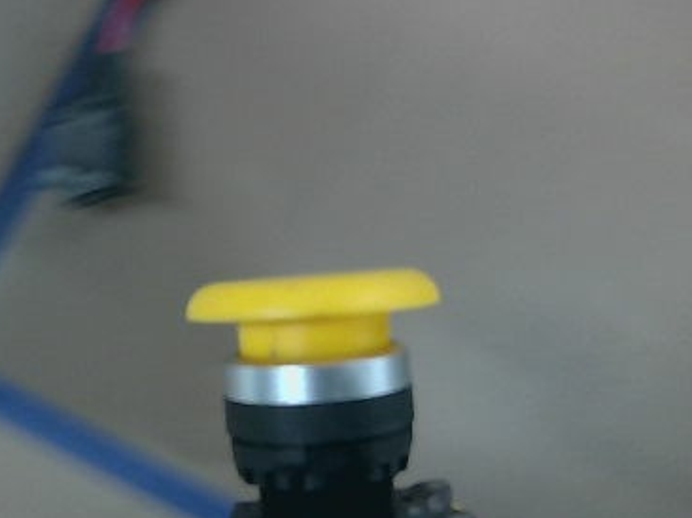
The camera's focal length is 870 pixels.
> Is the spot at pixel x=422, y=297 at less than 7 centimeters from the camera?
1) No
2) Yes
1
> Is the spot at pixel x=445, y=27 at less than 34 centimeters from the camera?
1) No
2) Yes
2
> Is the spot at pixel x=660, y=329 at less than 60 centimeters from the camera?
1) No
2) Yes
2
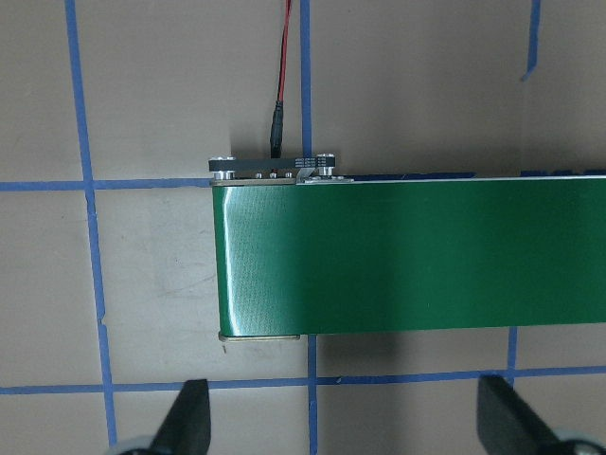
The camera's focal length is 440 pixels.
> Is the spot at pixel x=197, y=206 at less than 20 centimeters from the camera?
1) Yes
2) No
2
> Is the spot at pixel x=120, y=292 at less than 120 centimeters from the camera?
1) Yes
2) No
1
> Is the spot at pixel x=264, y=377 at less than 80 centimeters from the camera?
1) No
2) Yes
2
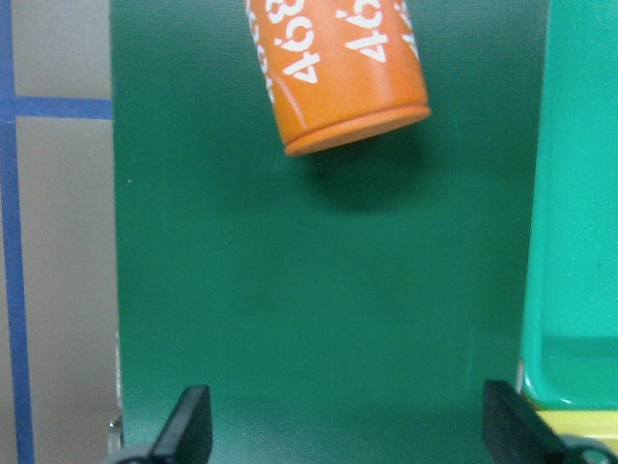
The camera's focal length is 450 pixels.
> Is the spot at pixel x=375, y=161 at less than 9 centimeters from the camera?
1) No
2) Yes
1
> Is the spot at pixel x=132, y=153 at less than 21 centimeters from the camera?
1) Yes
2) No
1
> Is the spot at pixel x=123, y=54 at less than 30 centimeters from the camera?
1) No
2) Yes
2
